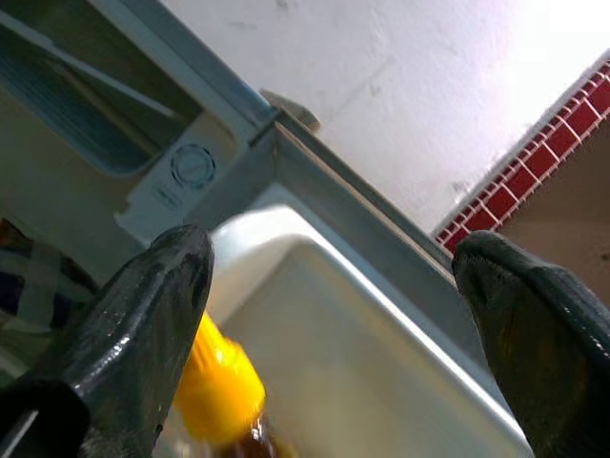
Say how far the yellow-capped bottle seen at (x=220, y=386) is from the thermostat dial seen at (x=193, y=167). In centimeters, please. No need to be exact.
27

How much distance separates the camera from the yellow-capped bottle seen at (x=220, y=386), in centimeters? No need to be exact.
12

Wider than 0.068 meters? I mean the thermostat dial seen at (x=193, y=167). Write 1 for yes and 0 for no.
0

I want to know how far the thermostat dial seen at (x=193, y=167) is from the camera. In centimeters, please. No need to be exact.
36

